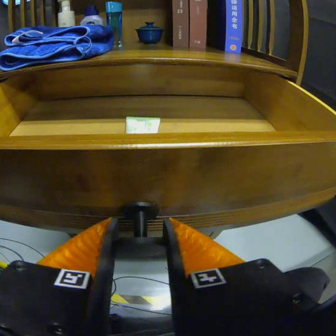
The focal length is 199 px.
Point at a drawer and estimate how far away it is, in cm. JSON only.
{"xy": [138, 172], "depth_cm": 12.1}
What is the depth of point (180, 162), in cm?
11.7
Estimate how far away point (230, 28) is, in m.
0.356
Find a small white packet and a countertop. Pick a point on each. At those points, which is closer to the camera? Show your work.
Small white packet: at (142, 125), depth ≈ 30.6 cm
Countertop: at (175, 57), depth ≈ 26.7 cm
Depths: 26.7 < 30.6
Answer: countertop
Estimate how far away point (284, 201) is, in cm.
14.9
